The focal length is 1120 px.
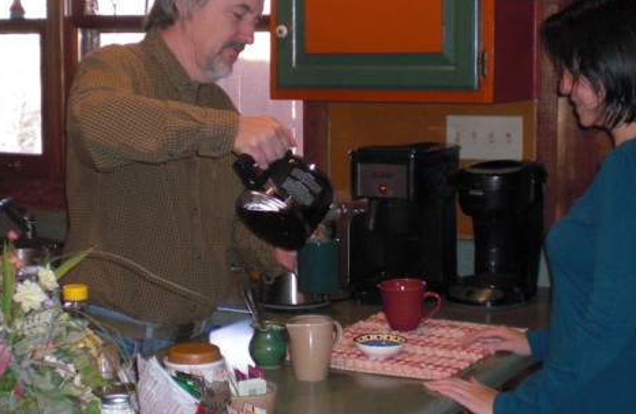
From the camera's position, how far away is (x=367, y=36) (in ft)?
9.06

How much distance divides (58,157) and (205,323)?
160cm

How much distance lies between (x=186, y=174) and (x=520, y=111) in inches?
41.1

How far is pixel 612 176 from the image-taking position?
1.80 metres

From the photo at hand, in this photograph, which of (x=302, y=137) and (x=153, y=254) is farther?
(x=302, y=137)

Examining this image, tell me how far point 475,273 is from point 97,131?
119 cm

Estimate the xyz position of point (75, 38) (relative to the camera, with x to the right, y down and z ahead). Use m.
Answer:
(-0.82, -0.57, 3.77)

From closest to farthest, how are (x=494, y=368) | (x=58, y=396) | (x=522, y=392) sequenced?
(x=58, y=396), (x=522, y=392), (x=494, y=368)

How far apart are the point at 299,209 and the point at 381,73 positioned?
0.87 m

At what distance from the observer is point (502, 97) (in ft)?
8.98

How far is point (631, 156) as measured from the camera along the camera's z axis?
1807 millimetres

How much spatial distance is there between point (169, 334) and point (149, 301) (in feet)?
0.26

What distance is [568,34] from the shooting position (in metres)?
1.91

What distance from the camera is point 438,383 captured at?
2034 mm

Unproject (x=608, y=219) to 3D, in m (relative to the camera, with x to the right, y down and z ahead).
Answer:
(0.46, 0.02, 1.78)

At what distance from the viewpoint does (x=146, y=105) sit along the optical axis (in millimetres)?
1974

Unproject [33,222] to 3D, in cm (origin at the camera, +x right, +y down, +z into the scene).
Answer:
(-98, 5, 385)

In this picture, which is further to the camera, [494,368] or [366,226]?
[366,226]

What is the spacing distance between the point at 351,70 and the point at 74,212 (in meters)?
0.83

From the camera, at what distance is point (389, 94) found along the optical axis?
2769 millimetres

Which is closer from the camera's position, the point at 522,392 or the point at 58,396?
the point at 58,396

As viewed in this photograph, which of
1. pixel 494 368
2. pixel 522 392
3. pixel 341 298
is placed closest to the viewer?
pixel 522 392

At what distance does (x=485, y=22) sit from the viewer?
8.61 feet
